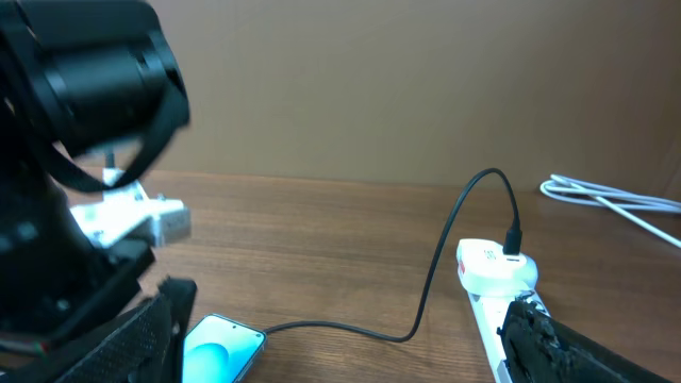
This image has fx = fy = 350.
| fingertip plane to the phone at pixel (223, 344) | 5.4in |
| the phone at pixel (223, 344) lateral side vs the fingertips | left |
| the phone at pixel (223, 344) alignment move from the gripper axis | left 3.8in, down 6.6in |
